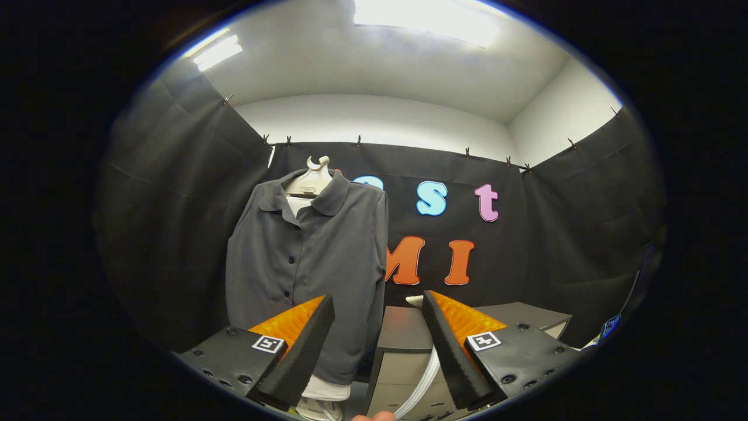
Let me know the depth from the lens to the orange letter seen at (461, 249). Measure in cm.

Roughly 111.3 centimetres

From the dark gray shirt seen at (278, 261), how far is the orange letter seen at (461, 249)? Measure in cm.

Roughly 103.5 centimetres

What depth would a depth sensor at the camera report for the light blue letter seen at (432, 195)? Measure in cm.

Roughly 120.6 centimetres

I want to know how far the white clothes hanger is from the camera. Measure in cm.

Roughly 52.9 centimetres

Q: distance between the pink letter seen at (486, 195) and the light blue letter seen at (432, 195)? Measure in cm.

Roughly 41.6 centimetres

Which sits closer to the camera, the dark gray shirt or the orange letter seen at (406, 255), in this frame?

The dark gray shirt

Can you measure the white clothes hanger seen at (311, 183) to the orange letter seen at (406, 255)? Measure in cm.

Roughly 77.7 centimetres

